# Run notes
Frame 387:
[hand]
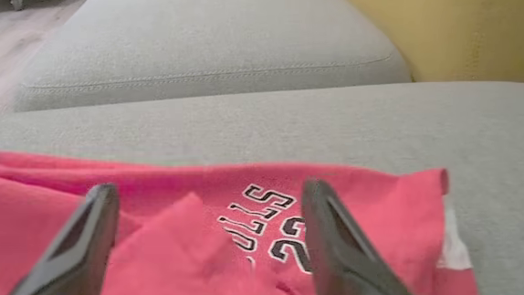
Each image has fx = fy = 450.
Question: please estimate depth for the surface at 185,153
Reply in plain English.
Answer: Estimated at 30.6 centimetres.

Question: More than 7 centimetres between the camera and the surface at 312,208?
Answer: Yes

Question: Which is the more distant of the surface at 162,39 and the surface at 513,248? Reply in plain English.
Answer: Farther: the surface at 162,39

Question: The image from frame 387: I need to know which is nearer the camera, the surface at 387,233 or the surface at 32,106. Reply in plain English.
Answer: The surface at 387,233, it seems.

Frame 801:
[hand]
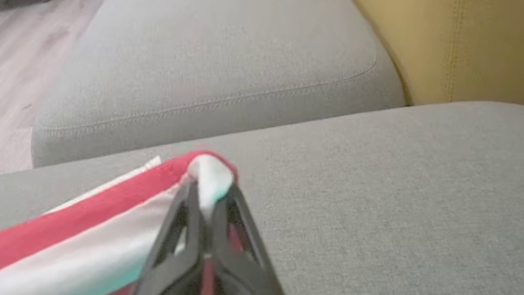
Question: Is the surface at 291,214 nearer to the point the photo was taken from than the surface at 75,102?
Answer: Yes

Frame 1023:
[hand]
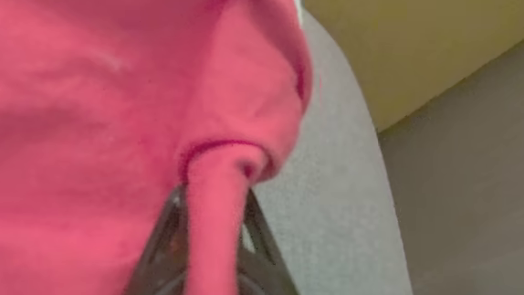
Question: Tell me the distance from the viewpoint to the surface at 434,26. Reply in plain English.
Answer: It's about 44.0 centimetres away.

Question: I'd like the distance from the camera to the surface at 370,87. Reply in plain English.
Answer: Roughly 50.6 centimetres.

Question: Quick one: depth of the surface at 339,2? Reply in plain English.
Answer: The surface at 339,2 sits about 41.2 centimetres away.

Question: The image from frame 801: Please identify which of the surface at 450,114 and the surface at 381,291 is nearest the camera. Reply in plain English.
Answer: The surface at 381,291 is in front.

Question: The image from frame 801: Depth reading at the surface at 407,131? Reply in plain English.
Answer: Roughly 44.8 centimetres.

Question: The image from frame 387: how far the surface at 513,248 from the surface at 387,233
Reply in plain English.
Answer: roughly 6.7 centimetres

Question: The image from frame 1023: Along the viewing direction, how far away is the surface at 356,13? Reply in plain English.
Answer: Its depth is about 42.1 centimetres.

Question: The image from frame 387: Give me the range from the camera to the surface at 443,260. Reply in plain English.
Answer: 21.6 centimetres or so.

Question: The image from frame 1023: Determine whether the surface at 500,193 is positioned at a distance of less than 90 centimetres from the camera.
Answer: Yes

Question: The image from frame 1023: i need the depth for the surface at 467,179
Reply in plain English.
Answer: Estimated at 51.0 centimetres.

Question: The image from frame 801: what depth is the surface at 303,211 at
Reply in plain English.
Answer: That's 36.2 centimetres.

